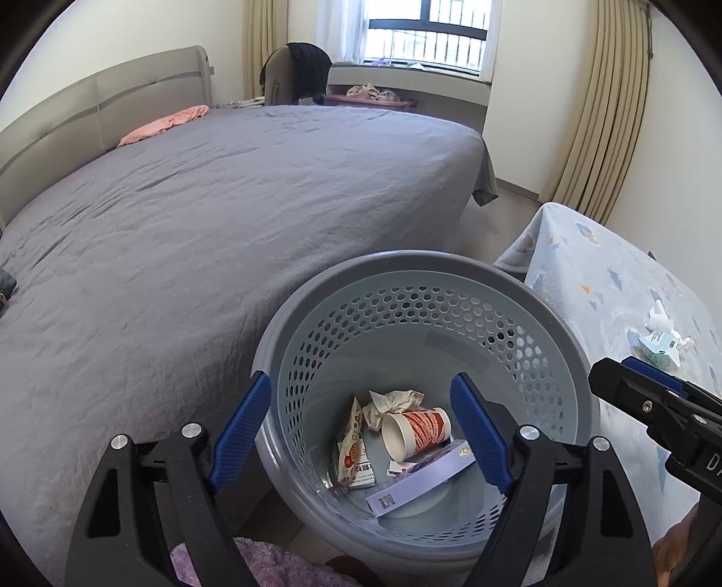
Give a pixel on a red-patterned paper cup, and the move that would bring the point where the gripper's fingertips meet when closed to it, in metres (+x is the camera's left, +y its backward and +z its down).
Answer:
(418, 434), offset (-0.073, -0.193, 0.134)

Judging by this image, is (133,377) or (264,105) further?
(264,105)

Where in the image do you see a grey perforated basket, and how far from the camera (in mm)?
(424, 267), 269 mm

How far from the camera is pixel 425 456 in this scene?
13.26 inches

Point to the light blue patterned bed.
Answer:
(609, 289)

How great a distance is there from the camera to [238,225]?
0.876ft

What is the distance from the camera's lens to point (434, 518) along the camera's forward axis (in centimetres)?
28.1

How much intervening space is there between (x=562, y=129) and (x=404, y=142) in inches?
62.67

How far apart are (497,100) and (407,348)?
192.9 cm

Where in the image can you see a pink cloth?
[167,124]

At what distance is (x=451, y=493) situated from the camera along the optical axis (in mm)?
307

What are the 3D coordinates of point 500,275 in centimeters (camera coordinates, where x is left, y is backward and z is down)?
(-13.5, -24.7, -2.7)

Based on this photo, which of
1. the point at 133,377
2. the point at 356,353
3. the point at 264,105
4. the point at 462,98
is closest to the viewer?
the point at 133,377

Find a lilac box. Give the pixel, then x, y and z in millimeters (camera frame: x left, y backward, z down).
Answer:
(420, 481), at (-72, -284, 219)

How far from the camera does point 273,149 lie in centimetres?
47.1

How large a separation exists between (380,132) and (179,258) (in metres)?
0.591

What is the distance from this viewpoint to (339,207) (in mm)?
314

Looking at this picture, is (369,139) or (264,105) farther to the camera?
(264,105)

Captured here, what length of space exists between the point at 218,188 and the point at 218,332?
250 mm

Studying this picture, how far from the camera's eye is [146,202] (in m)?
0.319

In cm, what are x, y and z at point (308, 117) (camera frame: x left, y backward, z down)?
(19.0, -81.8, -66.4)

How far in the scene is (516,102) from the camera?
4.154 ft

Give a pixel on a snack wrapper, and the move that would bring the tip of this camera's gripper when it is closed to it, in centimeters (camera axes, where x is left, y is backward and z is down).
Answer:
(352, 447), offset (1.1, -18.0, 14.5)
